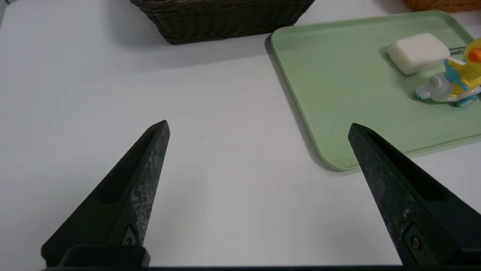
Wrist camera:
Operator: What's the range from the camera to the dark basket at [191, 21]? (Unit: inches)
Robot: around 13.9 inches
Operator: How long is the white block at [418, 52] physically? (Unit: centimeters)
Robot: around 9.1 centimeters
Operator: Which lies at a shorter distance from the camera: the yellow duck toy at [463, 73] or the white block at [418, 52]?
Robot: the yellow duck toy
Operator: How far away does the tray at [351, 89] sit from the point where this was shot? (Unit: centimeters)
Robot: around 38.1 centimeters
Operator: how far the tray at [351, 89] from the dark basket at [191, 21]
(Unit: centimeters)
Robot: around 26.6 centimeters
